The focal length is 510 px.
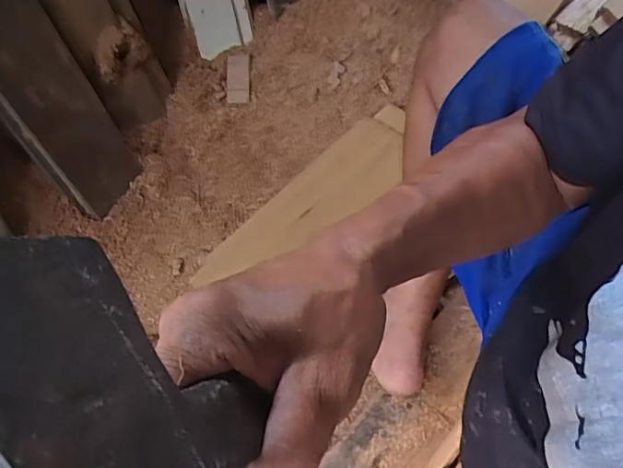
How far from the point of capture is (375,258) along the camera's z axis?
237mm

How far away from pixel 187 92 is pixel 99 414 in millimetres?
967

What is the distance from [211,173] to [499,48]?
62.5 centimetres

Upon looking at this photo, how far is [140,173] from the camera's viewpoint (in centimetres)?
97.1

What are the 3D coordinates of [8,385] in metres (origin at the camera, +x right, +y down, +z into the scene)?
(-0.068, 0.034, 0.114)

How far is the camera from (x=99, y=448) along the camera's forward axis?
124 millimetres

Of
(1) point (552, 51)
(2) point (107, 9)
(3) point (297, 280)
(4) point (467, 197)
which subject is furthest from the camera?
(2) point (107, 9)

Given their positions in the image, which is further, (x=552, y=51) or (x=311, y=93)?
(x=311, y=93)

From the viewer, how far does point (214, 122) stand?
1.01 meters

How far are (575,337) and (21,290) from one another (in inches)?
12.57

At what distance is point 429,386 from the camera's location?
66.9cm

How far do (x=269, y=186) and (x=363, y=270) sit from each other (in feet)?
2.50

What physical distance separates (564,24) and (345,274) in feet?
3.52

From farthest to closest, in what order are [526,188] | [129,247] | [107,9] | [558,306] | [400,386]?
[129,247] → [107,9] → [400,386] → [558,306] → [526,188]

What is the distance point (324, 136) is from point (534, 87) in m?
0.51

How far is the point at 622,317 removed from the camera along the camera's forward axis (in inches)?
11.38

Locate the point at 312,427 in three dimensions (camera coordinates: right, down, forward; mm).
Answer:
(1, 74, 196)

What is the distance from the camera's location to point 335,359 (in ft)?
0.66

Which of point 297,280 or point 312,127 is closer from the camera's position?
point 297,280

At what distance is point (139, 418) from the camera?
5.57 inches

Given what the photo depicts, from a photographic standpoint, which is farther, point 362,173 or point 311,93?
point 311,93

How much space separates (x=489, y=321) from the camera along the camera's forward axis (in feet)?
1.77

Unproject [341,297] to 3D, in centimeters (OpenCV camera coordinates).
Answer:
(1.2, 2.6, 20.9)
